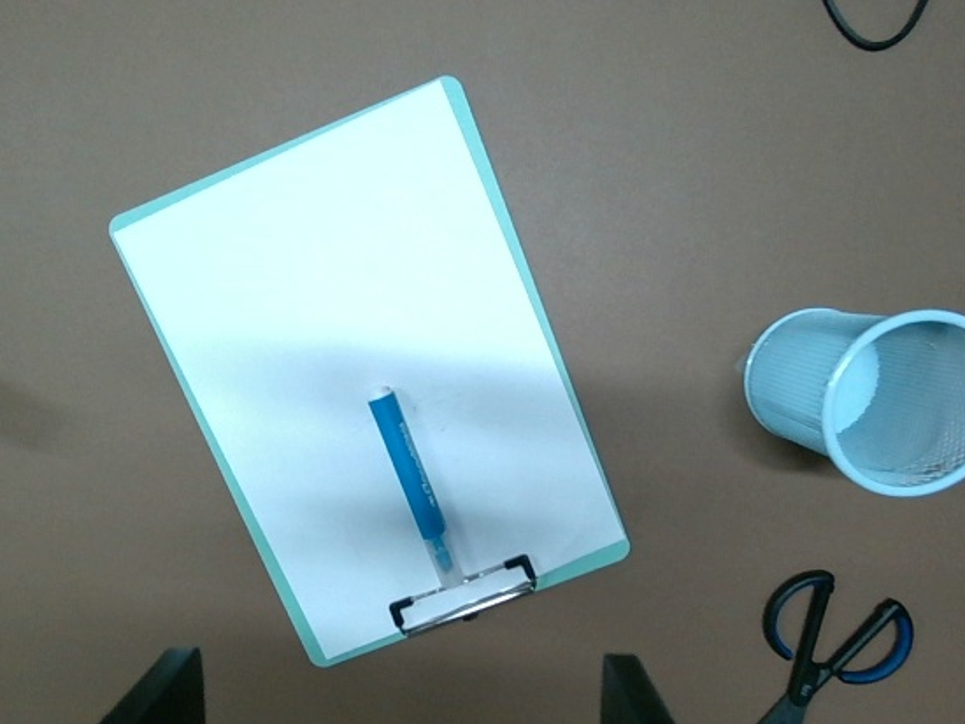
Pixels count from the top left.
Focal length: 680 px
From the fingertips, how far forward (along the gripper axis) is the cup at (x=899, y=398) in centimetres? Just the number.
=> 22.6
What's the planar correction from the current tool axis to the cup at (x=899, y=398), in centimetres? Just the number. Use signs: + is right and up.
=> (26.8, 4.8)
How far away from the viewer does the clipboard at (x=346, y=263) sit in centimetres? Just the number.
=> 40.2
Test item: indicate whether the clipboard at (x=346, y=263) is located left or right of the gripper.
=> left
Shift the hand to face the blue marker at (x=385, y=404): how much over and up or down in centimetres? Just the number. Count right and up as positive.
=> (-2.7, 4.4)
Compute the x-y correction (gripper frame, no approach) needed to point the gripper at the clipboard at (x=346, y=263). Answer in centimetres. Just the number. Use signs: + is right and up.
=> (-5.0, 12.6)
